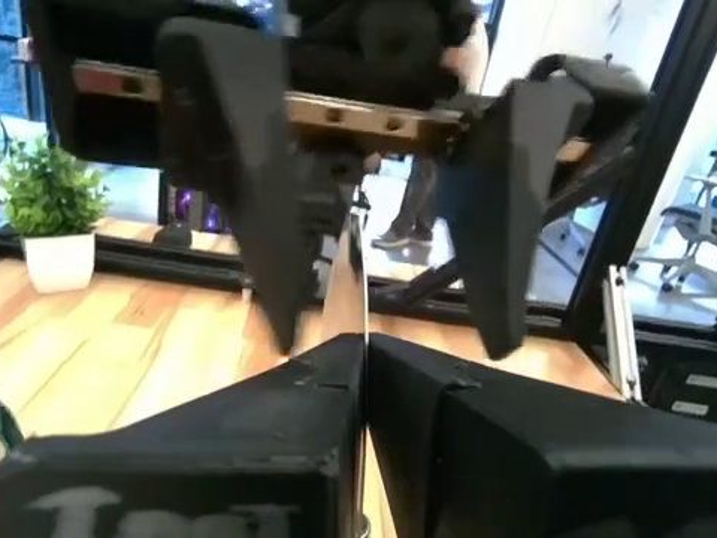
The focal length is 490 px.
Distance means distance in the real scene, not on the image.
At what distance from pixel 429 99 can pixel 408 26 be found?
0.87 inches

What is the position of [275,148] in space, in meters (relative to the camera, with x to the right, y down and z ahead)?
(-0.019, -0.028, 0.112)

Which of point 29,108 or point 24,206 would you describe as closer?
point 24,206

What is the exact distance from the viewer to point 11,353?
0.398 meters

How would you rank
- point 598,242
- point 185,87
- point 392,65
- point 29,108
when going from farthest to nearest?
point 29,108
point 598,242
point 392,65
point 185,87

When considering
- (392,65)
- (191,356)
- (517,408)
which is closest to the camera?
(517,408)

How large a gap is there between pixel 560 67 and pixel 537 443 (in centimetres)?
14.6

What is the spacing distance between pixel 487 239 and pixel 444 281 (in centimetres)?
47.3

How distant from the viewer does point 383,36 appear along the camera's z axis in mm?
137

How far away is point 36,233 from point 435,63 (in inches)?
18.55

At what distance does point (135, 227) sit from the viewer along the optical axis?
2.237 feet

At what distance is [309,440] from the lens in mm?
44

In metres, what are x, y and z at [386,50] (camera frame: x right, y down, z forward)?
(0.008, -0.062, 0.139)

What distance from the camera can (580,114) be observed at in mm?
153

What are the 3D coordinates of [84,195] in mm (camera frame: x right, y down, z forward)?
(-283, -77, 477)

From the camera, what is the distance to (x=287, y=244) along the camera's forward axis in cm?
11.0

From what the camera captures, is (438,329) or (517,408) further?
(438,329)

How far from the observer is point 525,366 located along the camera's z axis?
0.550 metres

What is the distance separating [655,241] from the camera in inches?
152.89

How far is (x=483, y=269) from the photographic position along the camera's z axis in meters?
0.130

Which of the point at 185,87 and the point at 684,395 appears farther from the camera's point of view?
the point at 684,395

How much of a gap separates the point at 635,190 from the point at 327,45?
52.2 cm

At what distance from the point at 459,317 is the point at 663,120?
0.300 meters
